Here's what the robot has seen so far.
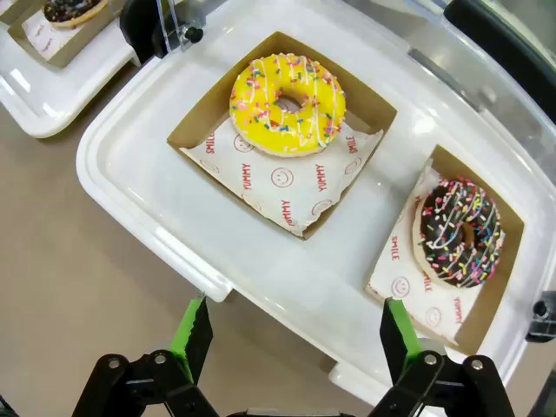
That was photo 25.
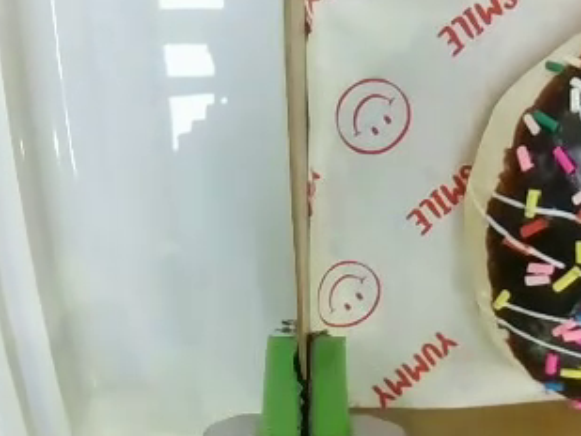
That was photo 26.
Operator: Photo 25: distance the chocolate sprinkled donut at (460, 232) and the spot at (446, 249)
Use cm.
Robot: 2.3
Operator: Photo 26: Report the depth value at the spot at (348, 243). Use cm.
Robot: 16.5
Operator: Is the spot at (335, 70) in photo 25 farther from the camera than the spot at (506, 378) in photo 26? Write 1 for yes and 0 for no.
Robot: 1
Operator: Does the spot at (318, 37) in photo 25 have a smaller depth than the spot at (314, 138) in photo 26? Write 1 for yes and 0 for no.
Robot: 0
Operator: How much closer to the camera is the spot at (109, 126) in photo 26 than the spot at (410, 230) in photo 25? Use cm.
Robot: 10.9
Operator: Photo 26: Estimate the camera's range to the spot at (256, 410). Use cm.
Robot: 17.1
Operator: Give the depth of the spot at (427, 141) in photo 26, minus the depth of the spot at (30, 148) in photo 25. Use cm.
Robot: -8.4
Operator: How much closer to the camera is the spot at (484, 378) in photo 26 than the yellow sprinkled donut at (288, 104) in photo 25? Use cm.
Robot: 7.8
